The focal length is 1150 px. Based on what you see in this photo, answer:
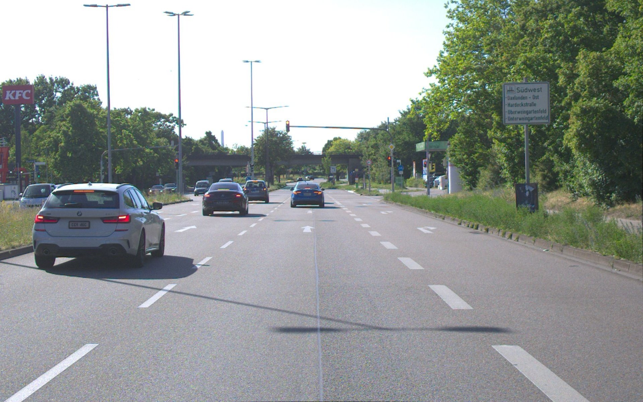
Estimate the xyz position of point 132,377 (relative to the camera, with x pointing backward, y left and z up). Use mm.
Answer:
(-8850, 1438, -1383)

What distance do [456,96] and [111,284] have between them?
58.0 meters

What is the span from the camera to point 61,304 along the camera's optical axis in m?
13.7

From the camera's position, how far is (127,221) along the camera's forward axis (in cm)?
1851

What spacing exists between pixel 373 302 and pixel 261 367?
5.20 meters

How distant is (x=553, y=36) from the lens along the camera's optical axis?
4232cm

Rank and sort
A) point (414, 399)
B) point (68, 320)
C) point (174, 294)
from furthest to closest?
point (174, 294)
point (68, 320)
point (414, 399)

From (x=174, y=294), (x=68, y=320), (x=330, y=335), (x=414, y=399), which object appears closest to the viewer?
(x=414, y=399)

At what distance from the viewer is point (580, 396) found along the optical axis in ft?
26.6

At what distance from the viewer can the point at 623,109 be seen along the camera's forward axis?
3662 centimetres

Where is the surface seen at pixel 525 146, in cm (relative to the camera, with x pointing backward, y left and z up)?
(-5596, -1004, 244)

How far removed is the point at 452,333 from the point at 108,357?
11.6 feet

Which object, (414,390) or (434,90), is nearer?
(414,390)

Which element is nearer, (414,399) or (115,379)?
(414,399)

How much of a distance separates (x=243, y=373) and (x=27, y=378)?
64.5 inches

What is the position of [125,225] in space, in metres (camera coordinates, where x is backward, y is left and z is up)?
(-18.51, 3.12, -0.45)

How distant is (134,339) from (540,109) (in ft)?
76.7

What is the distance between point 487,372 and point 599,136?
29061mm

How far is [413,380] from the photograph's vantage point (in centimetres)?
865

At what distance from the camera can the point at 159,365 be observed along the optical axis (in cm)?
929

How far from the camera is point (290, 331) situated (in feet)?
37.8

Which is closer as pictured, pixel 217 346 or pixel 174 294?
pixel 217 346

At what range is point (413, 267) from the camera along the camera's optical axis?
19797 mm
